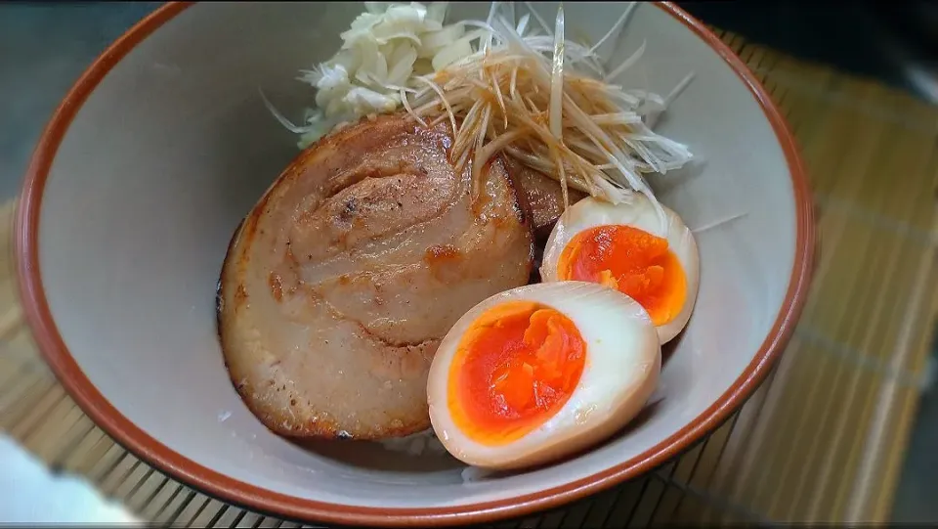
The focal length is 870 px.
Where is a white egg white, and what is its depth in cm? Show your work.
Pixel: (593, 393)
Edges: (441, 440), (654, 329)
Apparent size = sqrt((654 - 441)**2 + (440 - 329)**2) = 240 px
Actual size ~ 5.1 cm
Distance = focal length * actual size / apparent size = 870 * 5.1 / 240 = 18.5 cm
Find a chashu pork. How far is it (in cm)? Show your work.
Pixel: (362, 279)
Edges: (259, 417), (449, 135)
Apparent size = sqrt((449 - 259)**2 + (417 - 135)**2) = 340 px
Actual size ~ 8.5 cm
Distance = focal length * actual size / apparent size = 870 * 8.5 / 340 = 21.8 cm
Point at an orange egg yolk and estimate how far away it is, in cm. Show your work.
Pixel: (514, 371)
Edges: (462, 431), (562, 314)
Apparent size = sqrt((562 - 462)**2 + (431 - 314)**2) = 154 px
Actual size ~ 3.4 cm
Distance = focal length * actual size / apparent size = 870 * 3.4 / 154 = 19.2 cm
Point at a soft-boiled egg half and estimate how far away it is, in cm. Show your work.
Pixel: (540, 374)
Edges: (431, 418), (654, 329)
Apparent size = sqrt((654 - 431)**2 + (418 - 329)**2) = 240 px
Actual size ~ 5.2 cm
Distance = focal length * actual size / apparent size = 870 * 5.2 / 240 = 18.9 cm
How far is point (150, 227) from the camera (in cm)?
22.3
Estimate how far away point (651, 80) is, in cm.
24.3
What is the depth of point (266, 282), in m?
0.217
